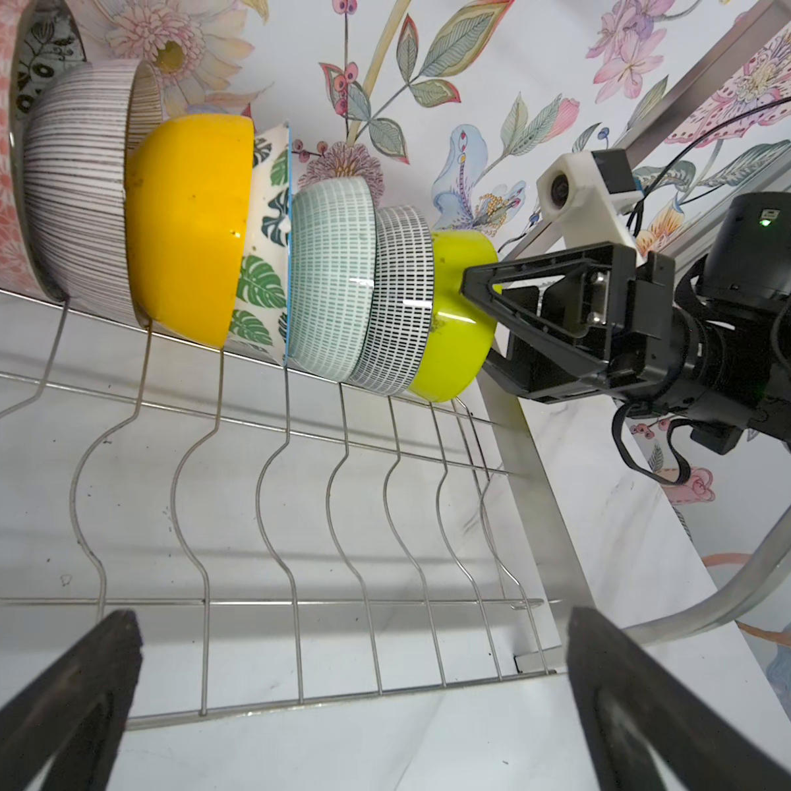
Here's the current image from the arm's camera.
> What is the remaining forward travel for the fingers to reach the dish rack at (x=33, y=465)?
Roughly 10.5 centimetres
> Estimate how much forward motion is left before the fingertips draw level with the leaf-print bowl at (x=258, y=322).
Roughly 14.3 centimetres
> left or right to line up w/ the dish rack?
Left
> In the camera's picture, would you move the gripper up or down to point at the leaf-print bowl at (x=258, y=322)?
Up
> How far do I need to slide sideways to line up with the leaf-print bowl at (x=258, y=322)?
Left 4.7 centimetres
